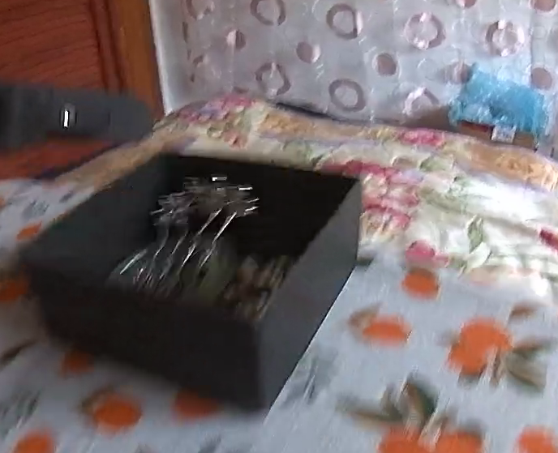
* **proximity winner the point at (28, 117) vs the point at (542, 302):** The point at (28, 117).
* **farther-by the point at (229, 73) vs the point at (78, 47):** 105 centimeters.
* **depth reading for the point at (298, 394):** 20 centimeters.
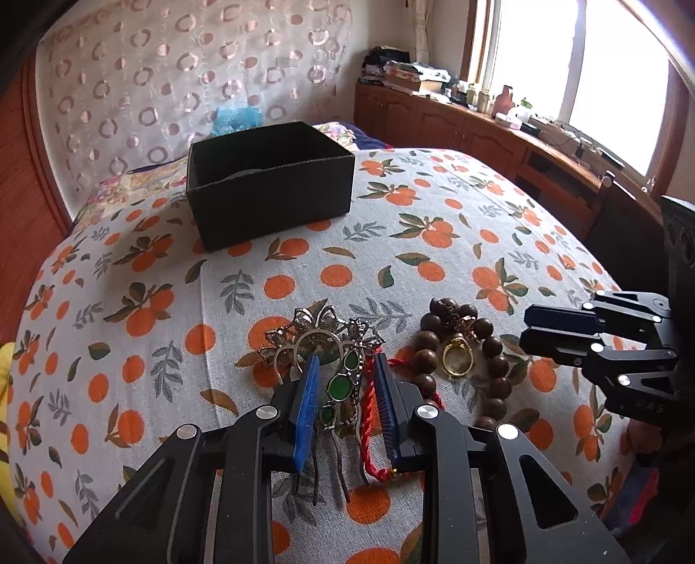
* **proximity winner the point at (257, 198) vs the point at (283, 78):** The point at (257, 198).
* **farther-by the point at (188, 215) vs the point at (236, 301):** 6 centimeters.
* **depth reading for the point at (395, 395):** 9 centimeters.
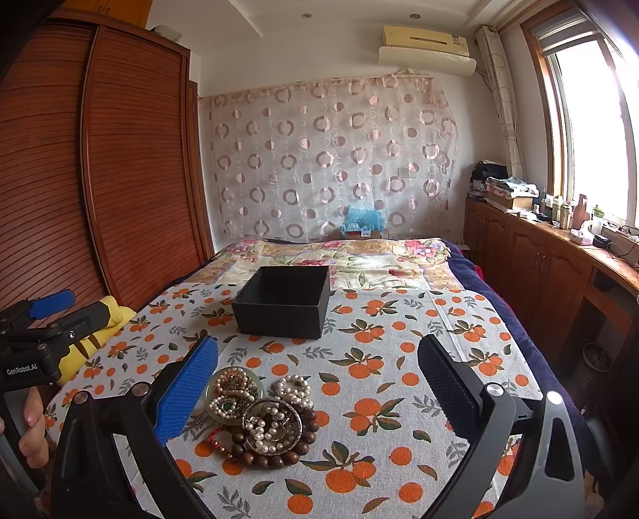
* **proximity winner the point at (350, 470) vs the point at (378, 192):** The point at (350, 470).
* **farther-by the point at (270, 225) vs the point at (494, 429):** 224 centimeters.
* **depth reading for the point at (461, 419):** 6 centimeters.
